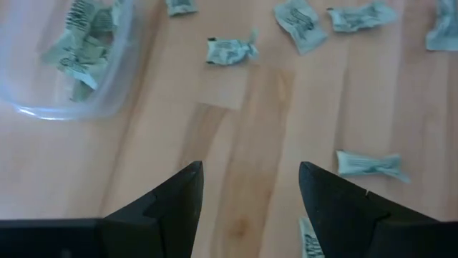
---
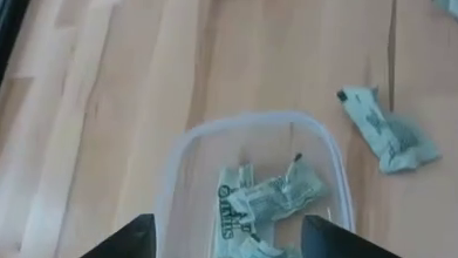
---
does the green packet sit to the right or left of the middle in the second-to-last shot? right
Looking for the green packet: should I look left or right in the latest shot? right
